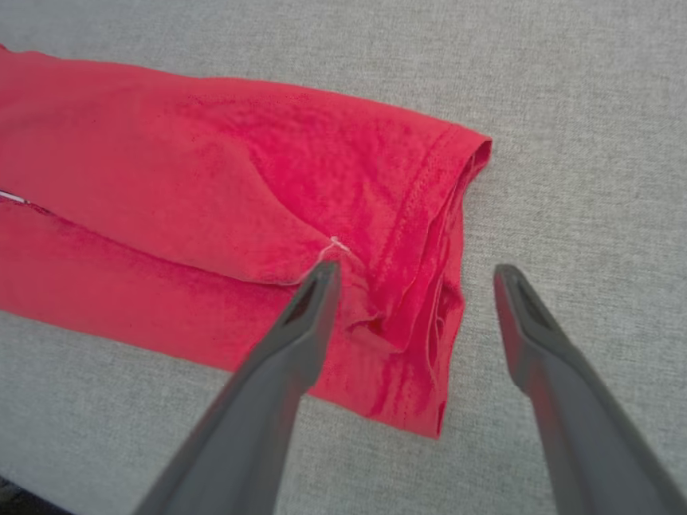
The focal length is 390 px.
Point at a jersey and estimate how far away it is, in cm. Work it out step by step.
Location: (170, 151)
Endpoints: (140, 347), (209, 77)
Size in the image = √((209 − 140)² + (347 − 77)²) = 279 px
Physical size ≈ 13.4 cm
Depth = focal length × physical size ÷ size in the image = 390 × 13.4 ÷ 279 = 18.7 cm
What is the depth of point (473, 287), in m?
0.163
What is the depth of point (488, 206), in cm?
17.1
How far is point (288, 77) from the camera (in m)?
0.211
